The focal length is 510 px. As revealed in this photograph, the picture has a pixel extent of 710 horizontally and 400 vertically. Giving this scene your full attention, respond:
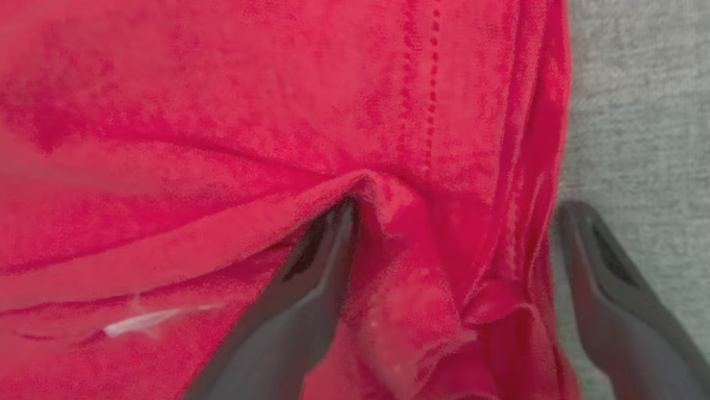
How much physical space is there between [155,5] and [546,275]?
9.1cm

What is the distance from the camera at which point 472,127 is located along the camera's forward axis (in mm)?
87

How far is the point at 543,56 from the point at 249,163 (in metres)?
0.061

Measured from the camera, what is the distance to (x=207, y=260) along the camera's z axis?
11.2 centimetres

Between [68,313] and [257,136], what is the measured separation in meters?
0.070

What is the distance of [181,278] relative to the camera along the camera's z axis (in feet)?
0.381

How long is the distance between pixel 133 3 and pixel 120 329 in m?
0.075

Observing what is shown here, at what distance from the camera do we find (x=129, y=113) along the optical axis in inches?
4.46

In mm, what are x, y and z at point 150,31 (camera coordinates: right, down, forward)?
(-40, -33, 105)

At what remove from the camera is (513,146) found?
0.087m

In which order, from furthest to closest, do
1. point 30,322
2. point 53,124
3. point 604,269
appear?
point 30,322
point 53,124
point 604,269

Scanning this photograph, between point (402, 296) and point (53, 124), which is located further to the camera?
point (53, 124)

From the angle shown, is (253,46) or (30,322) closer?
(253,46)

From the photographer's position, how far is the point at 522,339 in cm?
9.5

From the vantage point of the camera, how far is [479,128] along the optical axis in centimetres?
8.7

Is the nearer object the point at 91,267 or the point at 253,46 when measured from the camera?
the point at 253,46

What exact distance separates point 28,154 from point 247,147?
0.052 metres

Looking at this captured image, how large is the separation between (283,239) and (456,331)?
3.9cm

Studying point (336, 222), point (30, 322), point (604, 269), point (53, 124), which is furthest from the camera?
point (30, 322)

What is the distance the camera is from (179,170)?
0.111 m

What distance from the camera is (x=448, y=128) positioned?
0.089 m

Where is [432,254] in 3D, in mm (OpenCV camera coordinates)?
(15, 10, 95)

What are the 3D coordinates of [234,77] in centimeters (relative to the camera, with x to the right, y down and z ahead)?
(-2.3, -2.4, 10.2)
